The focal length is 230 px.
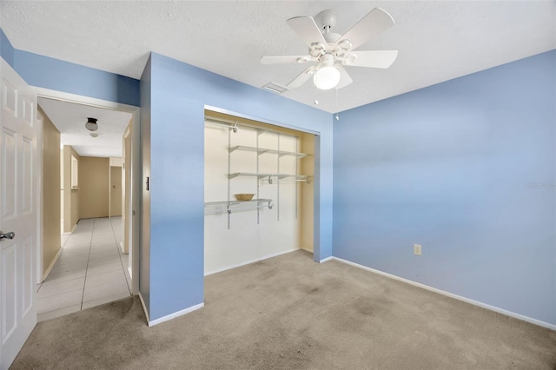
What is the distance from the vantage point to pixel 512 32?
1.75 metres

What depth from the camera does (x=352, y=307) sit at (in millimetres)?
2344

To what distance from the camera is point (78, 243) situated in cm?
473

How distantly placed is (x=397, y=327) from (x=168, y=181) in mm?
2419

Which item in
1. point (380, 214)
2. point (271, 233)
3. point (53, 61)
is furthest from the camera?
point (271, 233)

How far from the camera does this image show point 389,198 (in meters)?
3.10

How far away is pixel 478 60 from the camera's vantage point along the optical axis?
2137 mm

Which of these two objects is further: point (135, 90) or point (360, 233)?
point (360, 233)

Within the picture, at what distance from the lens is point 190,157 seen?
2.24 meters

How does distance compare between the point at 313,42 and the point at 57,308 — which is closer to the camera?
the point at 313,42

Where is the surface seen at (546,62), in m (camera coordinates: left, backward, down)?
(-2.33, -2.00, -1.06)

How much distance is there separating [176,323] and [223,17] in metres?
2.51

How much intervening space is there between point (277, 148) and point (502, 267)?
3.14 metres

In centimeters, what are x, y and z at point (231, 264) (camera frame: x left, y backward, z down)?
(68, -339, 117)

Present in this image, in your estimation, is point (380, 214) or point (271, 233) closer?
point (380, 214)

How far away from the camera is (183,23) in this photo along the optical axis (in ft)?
5.43

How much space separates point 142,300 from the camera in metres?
2.38

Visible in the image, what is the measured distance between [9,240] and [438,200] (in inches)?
151

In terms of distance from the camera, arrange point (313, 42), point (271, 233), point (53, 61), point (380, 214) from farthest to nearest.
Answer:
point (271, 233)
point (380, 214)
point (53, 61)
point (313, 42)

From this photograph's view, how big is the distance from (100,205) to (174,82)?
835cm

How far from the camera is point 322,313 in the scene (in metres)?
2.25

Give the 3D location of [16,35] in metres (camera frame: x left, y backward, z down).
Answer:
(1.99, -1.75, -1.14)

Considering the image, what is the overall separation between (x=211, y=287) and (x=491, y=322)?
2811 mm
